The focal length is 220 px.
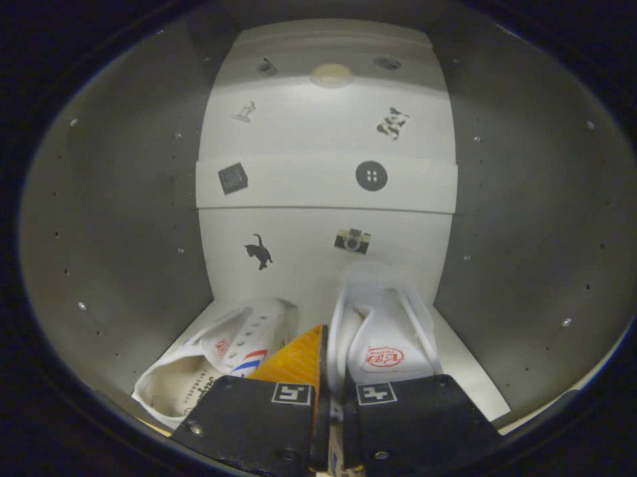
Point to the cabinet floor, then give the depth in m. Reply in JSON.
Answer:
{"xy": [464, 371], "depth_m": 0.134}

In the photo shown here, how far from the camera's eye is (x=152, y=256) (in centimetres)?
17.3

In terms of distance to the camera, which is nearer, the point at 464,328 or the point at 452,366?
the point at 452,366

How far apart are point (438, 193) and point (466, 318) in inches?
6.98

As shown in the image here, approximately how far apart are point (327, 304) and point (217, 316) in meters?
0.151

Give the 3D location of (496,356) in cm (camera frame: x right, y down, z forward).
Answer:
(16.6, 12.6, 12.1)

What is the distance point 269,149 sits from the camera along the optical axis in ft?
0.764

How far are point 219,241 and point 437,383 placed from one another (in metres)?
0.279

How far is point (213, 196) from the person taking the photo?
0.815 feet

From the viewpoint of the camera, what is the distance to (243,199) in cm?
24.8

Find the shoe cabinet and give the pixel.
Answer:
(119, 218)

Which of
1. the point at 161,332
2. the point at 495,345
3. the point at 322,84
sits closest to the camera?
the point at 495,345

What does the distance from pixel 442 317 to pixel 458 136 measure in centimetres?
28.0

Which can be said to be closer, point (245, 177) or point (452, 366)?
point (452, 366)

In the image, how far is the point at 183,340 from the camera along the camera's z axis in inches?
7.52

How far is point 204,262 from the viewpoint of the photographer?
0.274m

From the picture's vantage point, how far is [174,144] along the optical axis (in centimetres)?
18.2

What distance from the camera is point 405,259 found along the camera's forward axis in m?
0.259

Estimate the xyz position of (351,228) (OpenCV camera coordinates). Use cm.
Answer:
(3.8, -1.3, 25.2)
